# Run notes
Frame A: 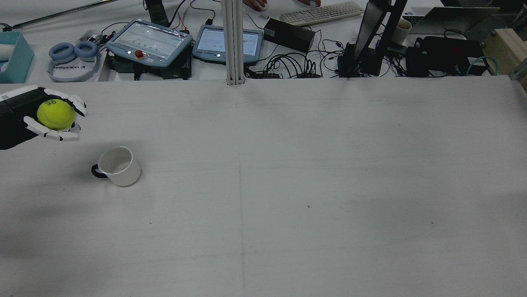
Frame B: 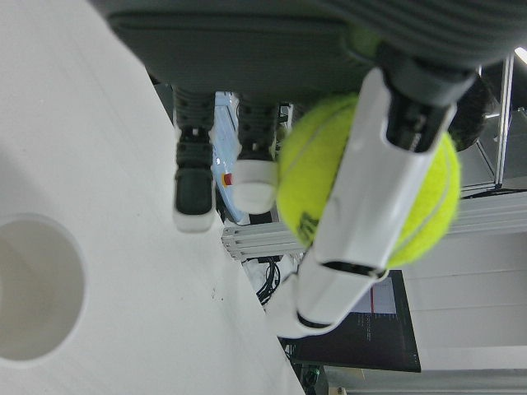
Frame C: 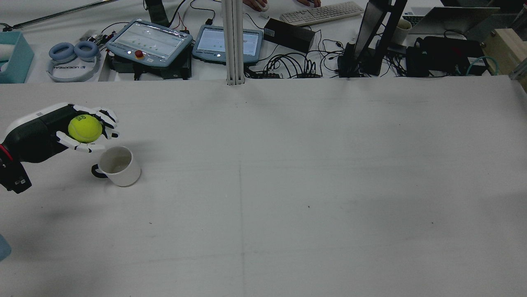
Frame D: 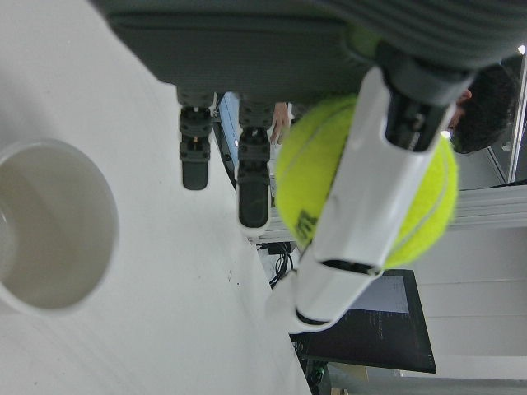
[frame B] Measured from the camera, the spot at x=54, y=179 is 15 inches away.
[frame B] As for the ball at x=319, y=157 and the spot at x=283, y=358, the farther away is the spot at x=283, y=358.
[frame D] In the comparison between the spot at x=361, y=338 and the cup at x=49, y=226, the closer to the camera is the cup at x=49, y=226.
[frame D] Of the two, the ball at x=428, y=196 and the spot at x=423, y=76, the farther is the ball at x=428, y=196.
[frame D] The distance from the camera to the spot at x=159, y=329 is 17 inches.
